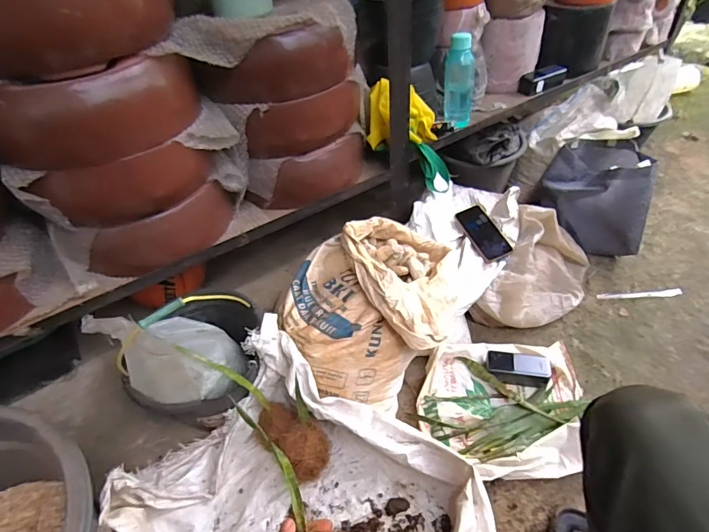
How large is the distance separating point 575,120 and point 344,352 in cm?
97.0

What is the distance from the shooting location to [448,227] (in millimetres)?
1052

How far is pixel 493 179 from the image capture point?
3.988 ft

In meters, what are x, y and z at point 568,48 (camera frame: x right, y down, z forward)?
(0.598, -0.608, 1.165)

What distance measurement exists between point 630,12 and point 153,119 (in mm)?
1304

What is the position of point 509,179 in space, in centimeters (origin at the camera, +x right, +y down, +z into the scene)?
(47.9, -26.8, 129.3)

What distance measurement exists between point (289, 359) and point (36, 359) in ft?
2.339

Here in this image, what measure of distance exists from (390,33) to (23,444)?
94.6 centimetres

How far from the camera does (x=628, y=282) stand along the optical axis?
3.559 feet

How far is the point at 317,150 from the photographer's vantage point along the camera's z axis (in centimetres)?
88.4

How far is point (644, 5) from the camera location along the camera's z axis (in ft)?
3.867

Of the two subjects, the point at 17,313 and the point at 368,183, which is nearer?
the point at 17,313

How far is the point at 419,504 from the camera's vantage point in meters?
0.763

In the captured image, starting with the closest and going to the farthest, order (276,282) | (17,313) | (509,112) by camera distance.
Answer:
(17,313), (509,112), (276,282)

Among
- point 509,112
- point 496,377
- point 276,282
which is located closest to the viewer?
point 496,377

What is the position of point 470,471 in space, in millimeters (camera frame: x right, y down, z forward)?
(203, 358, 729)

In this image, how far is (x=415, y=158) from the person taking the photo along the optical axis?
1.005 m

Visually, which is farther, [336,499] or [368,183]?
[368,183]

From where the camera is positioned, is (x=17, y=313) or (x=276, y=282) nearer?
(x=17, y=313)

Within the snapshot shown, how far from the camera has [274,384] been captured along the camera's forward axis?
860 millimetres

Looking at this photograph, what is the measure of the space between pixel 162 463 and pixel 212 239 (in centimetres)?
44.3

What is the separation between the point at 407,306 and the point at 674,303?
0.737m

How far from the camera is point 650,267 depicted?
43.70 inches
